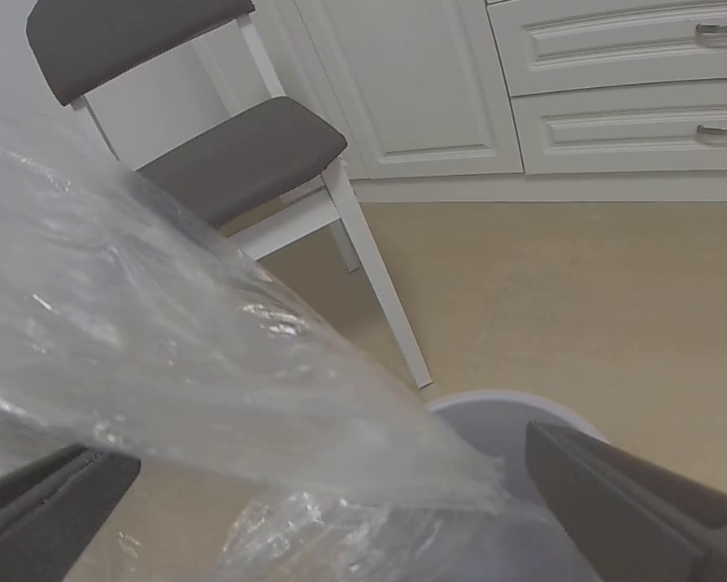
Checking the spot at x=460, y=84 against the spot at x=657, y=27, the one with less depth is the spot at x=657, y=27.
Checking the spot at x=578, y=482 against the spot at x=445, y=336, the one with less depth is the spot at x=578, y=482.
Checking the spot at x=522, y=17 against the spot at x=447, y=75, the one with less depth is the spot at x=522, y=17.
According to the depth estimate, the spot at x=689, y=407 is 0.494 m from the camera.
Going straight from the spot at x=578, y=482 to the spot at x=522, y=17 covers 0.771 m.
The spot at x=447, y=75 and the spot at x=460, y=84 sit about 0.032 m from each other.
